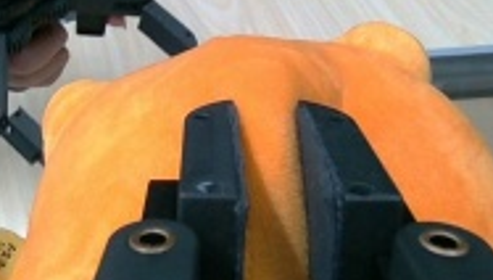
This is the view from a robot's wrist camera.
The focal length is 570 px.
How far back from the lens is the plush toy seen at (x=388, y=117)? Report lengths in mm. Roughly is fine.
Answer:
Approximately 105 mm.
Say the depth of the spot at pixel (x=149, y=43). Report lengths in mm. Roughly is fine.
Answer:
Approximately 501 mm.
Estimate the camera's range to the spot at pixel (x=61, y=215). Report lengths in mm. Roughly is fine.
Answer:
Approximately 99 mm.
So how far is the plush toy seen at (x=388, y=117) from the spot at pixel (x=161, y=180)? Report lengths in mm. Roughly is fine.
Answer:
Approximately 43 mm.
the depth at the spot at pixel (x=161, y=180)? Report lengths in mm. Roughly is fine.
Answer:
Approximately 89 mm.
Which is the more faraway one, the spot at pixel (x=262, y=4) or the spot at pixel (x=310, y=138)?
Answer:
The spot at pixel (x=262, y=4).
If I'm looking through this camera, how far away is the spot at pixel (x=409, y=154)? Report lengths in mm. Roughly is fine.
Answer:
Approximately 100 mm.
